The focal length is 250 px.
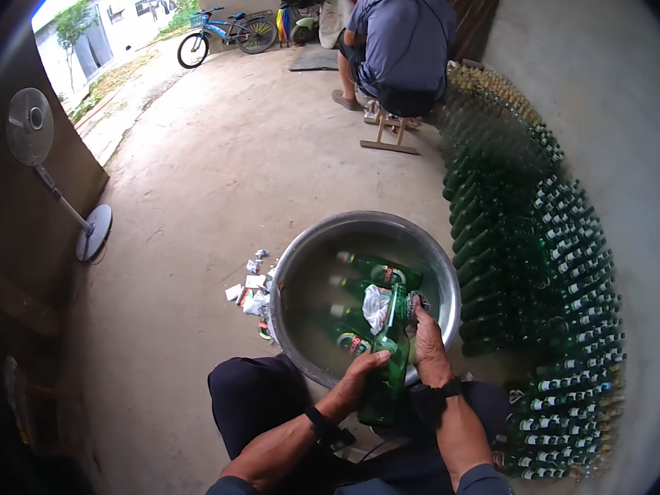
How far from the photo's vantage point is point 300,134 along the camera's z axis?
1.308 meters

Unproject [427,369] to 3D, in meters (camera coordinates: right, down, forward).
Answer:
(0.164, 0.211, 0.377)

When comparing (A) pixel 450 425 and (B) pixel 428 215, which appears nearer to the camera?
(A) pixel 450 425

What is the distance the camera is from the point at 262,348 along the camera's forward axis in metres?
0.808

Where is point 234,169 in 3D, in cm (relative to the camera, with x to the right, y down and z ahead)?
(-49.4, -39.6, 119.5)

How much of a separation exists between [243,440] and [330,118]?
1.538 metres

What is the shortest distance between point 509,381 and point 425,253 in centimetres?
65.0

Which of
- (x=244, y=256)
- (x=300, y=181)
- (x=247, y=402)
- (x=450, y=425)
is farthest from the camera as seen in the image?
(x=300, y=181)

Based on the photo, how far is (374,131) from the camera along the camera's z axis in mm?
1279

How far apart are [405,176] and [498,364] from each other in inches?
37.37

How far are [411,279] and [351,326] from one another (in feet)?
0.676

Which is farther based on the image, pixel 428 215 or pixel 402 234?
pixel 428 215

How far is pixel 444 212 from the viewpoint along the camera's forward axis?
1.078 metres

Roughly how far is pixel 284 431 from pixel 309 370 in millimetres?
198

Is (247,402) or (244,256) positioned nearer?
(247,402)

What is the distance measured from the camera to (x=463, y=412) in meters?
0.309

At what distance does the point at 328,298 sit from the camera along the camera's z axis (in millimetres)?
654

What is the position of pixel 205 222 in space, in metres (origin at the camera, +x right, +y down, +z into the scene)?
(-0.558, -0.110, 1.040)

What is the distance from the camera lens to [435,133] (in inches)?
52.52

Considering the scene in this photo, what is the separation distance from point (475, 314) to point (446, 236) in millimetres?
371

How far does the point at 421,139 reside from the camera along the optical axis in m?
1.293

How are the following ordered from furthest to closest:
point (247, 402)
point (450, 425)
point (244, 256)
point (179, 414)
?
point (244, 256)
point (179, 414)
point (247, 402)
point (450, 425)

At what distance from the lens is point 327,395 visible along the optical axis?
37.4cm
